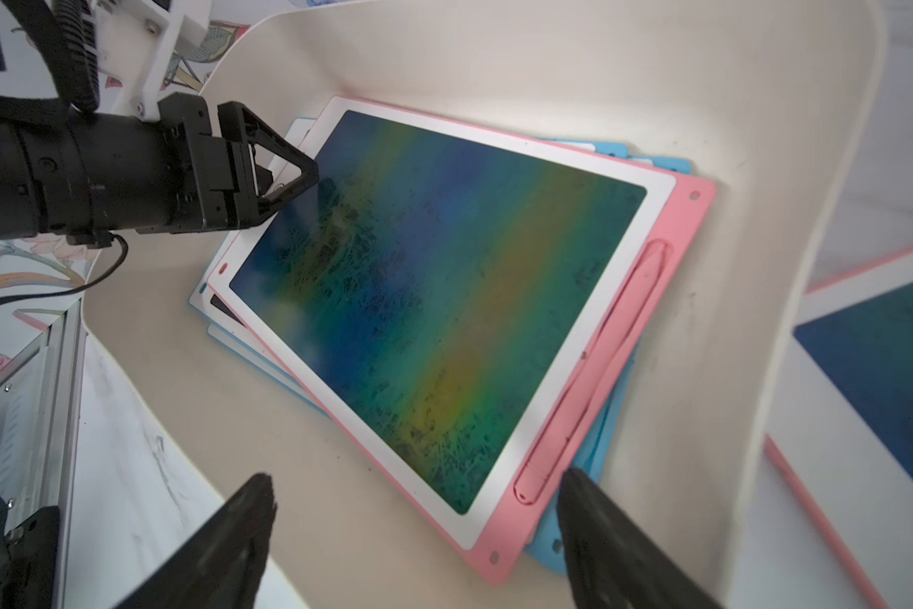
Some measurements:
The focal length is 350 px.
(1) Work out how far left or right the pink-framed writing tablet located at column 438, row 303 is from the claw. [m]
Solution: 0.012 m right
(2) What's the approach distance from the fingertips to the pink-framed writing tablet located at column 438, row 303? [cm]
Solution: 10.0 cm
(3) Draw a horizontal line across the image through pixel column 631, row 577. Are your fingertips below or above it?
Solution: above
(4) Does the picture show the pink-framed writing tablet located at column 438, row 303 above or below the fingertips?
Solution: above
